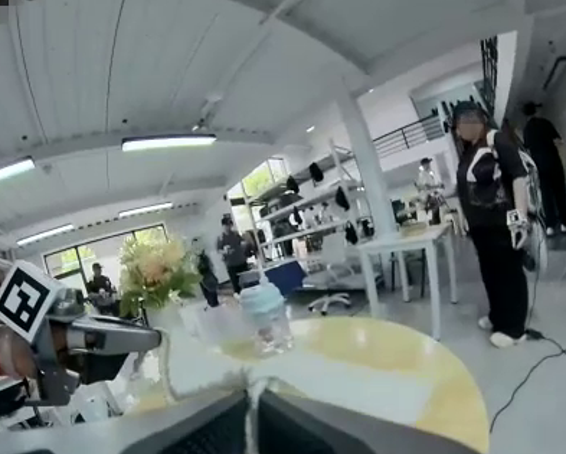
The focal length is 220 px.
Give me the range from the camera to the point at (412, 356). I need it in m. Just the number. 0.287
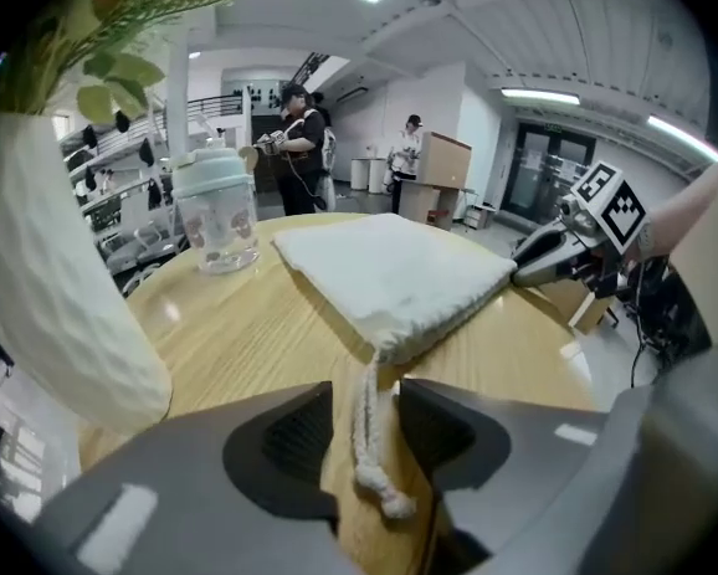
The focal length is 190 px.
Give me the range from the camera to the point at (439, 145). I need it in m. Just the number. 1.809
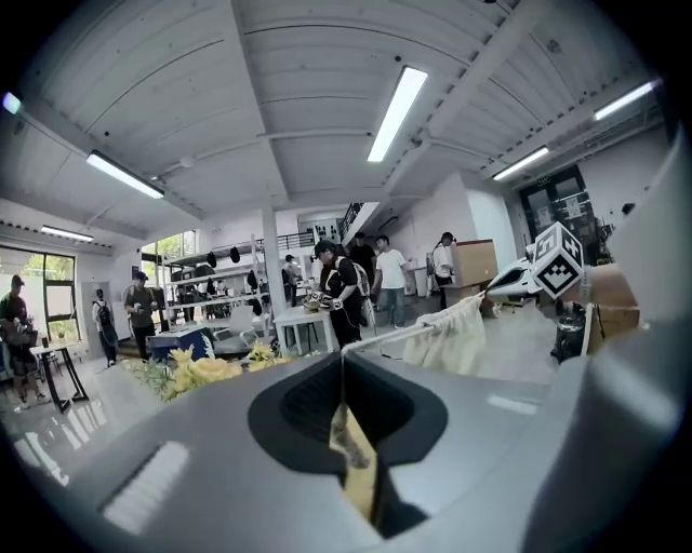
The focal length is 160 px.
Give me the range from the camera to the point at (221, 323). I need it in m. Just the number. 2.431
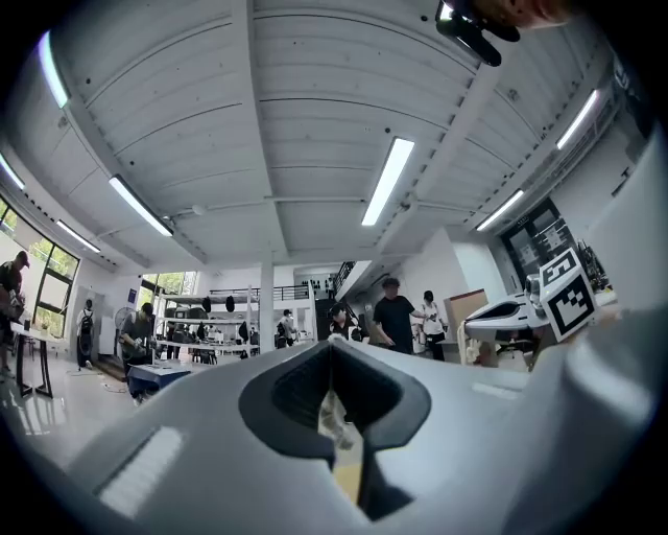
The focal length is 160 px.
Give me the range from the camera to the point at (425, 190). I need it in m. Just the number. 1.905
